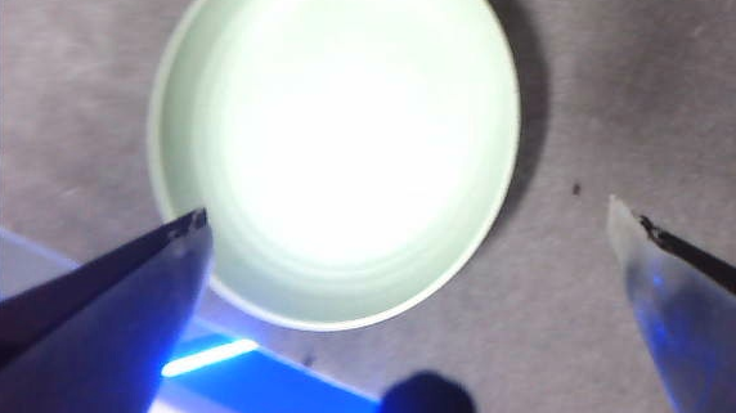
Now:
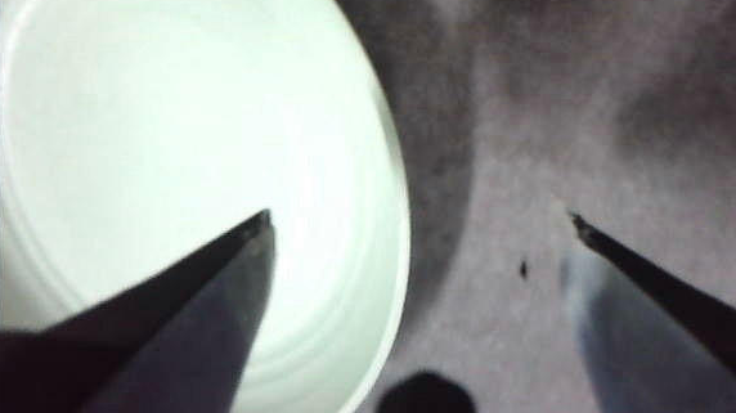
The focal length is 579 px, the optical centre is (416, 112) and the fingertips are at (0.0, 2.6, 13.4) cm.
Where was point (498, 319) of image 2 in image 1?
[556, 225]
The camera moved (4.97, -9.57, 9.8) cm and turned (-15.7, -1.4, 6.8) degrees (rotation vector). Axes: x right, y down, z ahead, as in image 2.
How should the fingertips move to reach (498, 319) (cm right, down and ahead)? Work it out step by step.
Same point in image 1: (556, 225)
Lens distortion: small
Corrected for the turn = (556, 225) rotated by (15.7, 1.4, -6.8) degrees = (572, 47)
Parallax in y = 47 - 319 = -272 px
Pixels from centre = 47 - 112 = -65 px
Depth = (focal length × move down - pixels from centre × move ahead) / parallax = (579 × (-9.57) - (-65) × 9.8) / (-272) = (-5541.03 - (-637)) / (-272) = -4904.03 / (-272) = 18.0 cm
Right of the camera = (x - centre x) × depth / focal length = (498 - 416) × 18.0 / 579 = 2.5 cm
Down from the camera = (y - centre y) × depth / focal length = (319 - 112) × 18.0 / 579 = 6.4 cm
Offset = (right, down, depth) - fingertips = (2.5, 6.4, 18.0) - (0.0, 2.6, 13.4) = (2.5, 3.8, 4.6) cm
Would the fingertips close on that exact spot? no
